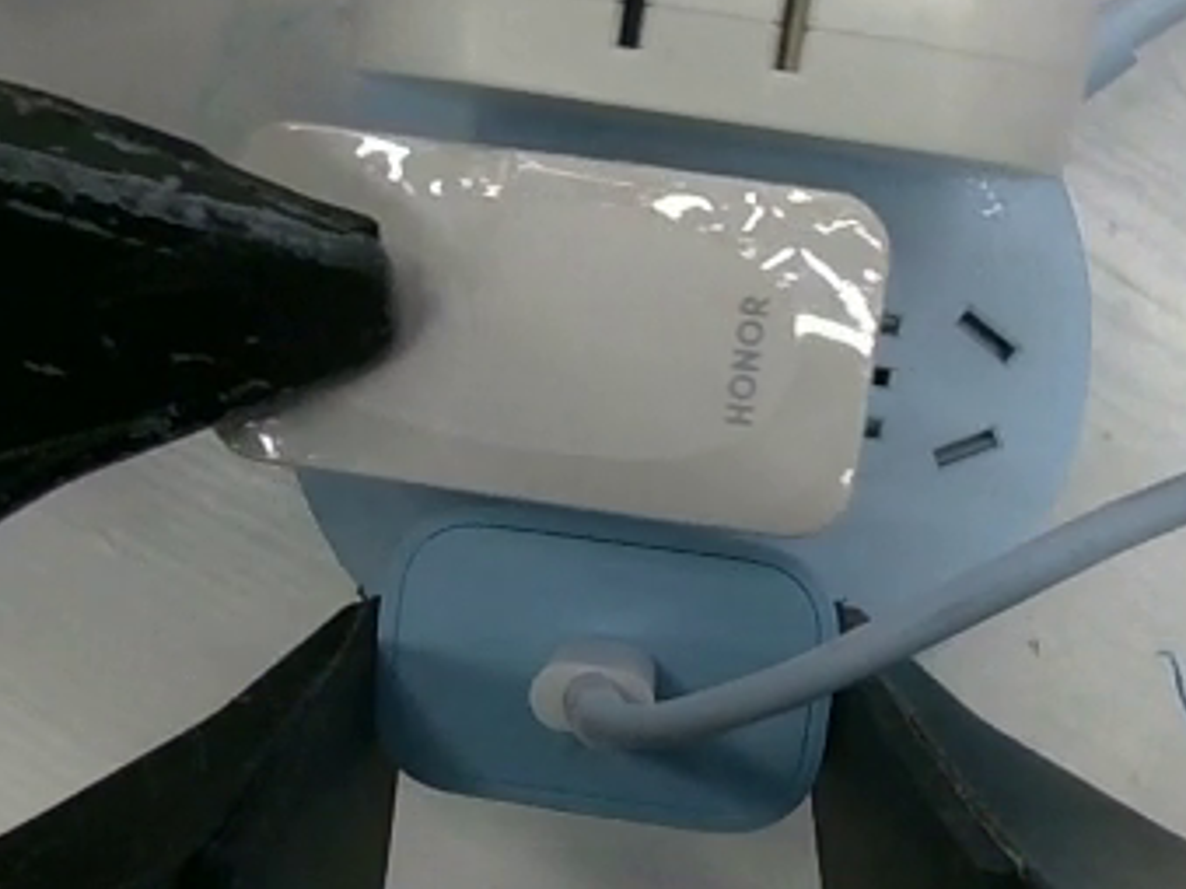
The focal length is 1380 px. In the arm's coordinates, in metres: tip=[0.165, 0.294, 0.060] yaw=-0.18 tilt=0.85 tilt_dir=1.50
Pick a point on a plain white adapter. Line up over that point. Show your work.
Plain white adapter: pixel (638, 341)
Going straight down, the gripper lands at: (603, 642)
Error right in the image ≈ 0.007 m
Error up in the image ≈ 0.030 m
Image right, in the arm's axes = (cos(yaw), sin(yaw)) = (cos(-0.18), sin(-0.18)) = (0.984, -0.179)
Image up, in the arm's axes = (-sin(yaw), cos(yaw)) = (0.179, 0.984)
Move = error right × image right + error up × image up = 0.007 × (0.984, -0.179) + 0.030 × (0.179, 0.984) = (0.012, 0.028) m
New position = tip + move = (0.165, 0.294) + (0.012, 0.028) = (0.177, 0.322) m
Length of the move = √(0.012² + 0.028²) = 0.030 m
Lined up already (within 0.02 m)? 0.030 ≥ 0.02, so no
